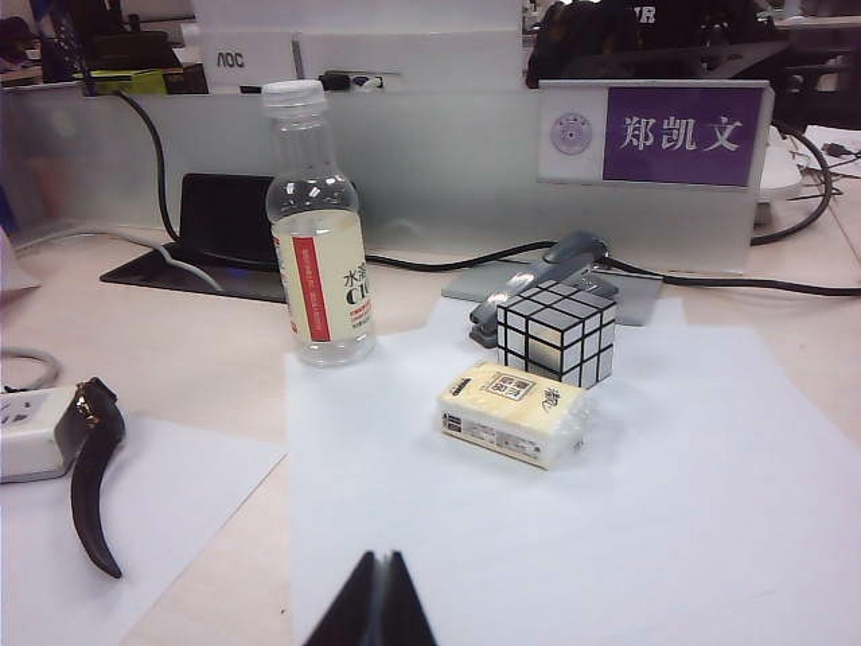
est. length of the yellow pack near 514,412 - 3 in
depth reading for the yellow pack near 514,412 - 14 in
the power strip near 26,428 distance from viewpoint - 14 in
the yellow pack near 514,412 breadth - 2 in
